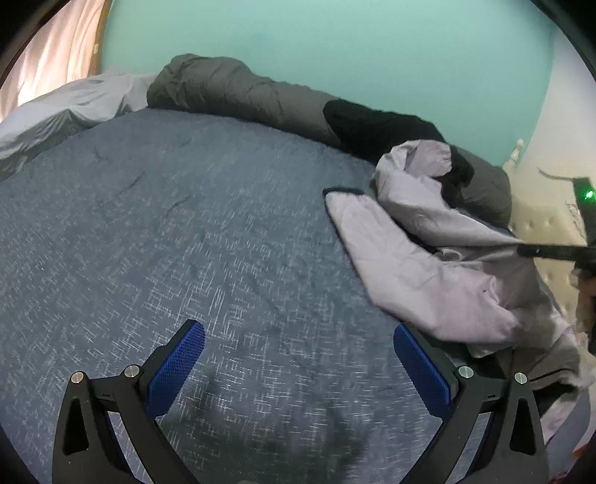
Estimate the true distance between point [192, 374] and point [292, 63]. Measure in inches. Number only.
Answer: 45.9
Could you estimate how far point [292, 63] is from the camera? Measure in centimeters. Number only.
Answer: 79.1
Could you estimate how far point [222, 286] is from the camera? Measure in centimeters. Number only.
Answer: 24.1
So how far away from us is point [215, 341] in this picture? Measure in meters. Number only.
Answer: 0.195
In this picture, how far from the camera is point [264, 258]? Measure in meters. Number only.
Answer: 0.292
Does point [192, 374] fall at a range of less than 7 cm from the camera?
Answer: nope
